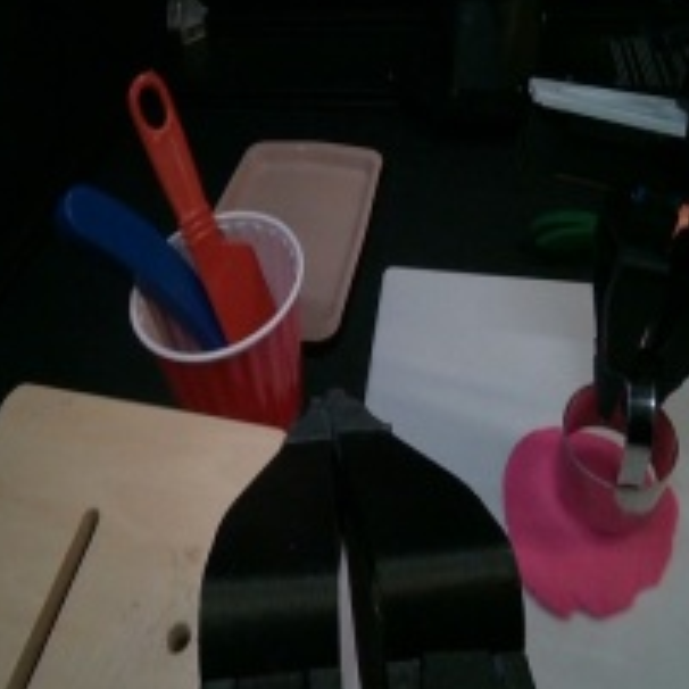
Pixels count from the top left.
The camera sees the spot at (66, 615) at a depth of one hundred ninety-five millimetres.
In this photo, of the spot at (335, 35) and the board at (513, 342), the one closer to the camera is the board at (513, 342).
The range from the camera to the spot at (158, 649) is one hundred eighty-seven millimetres.
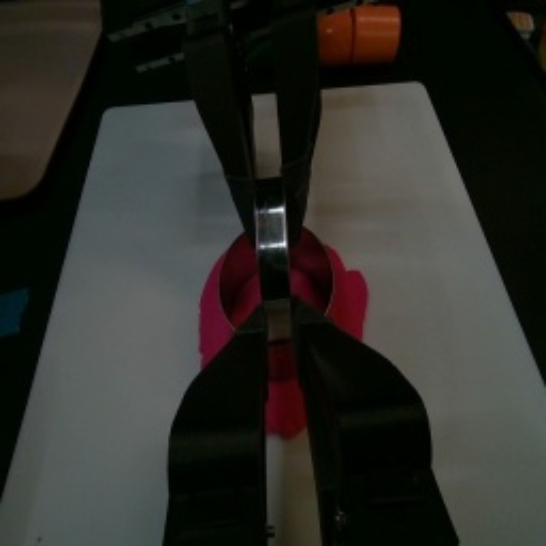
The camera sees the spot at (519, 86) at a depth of two hundred eighty-three millimetres.
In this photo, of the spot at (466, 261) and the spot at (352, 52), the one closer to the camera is the spot at (466, 261).
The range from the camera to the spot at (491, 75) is two hundred ninety millimetres.
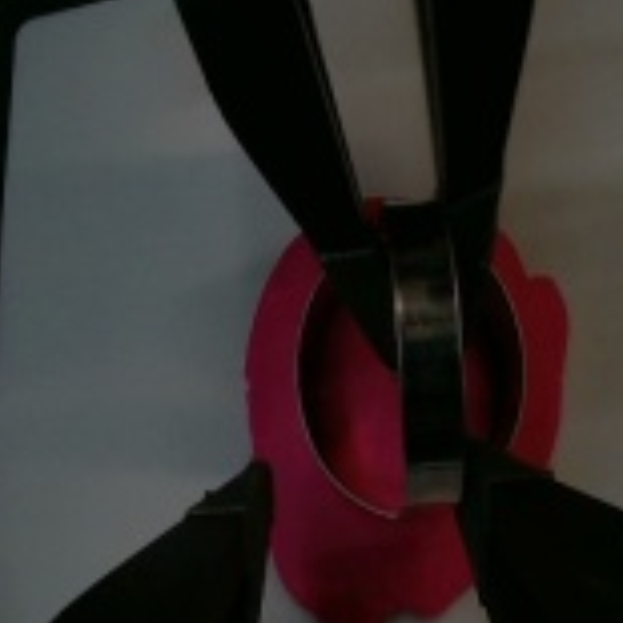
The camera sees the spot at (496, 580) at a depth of one hundred nineteen millimetres.
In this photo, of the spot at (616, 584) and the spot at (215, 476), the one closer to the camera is the spot at (616, 584).
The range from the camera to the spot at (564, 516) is one hundred millimetres.
